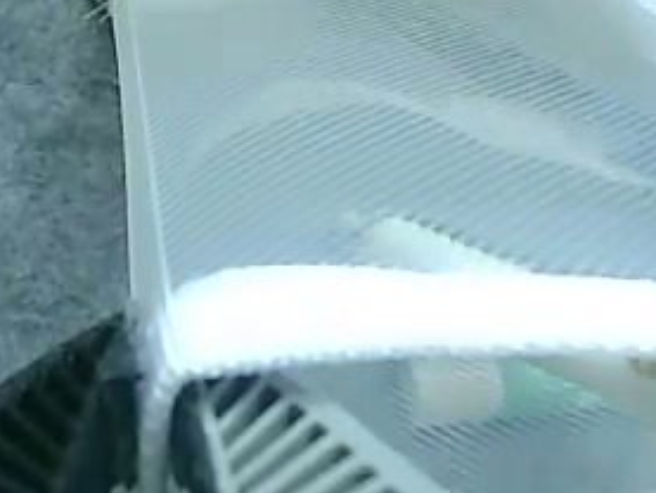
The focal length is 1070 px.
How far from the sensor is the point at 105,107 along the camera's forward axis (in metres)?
0.292

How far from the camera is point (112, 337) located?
0.431ft

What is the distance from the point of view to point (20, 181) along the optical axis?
0.285m

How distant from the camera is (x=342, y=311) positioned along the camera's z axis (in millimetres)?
126

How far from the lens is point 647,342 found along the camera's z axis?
0.134 meters

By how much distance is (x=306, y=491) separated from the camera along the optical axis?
0.101m

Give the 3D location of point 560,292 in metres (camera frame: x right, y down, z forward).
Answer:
(0.028, 0.005, 0.135)

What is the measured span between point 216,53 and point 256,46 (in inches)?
0.43

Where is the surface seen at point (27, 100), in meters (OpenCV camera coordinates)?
(-0.083, -0.040, 0.289)

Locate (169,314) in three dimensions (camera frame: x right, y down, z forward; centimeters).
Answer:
(-1.8, 0.8, 12.4)

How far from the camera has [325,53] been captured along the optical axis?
0.264 m

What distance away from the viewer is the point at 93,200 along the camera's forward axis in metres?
0.287

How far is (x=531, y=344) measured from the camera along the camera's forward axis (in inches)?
5.06
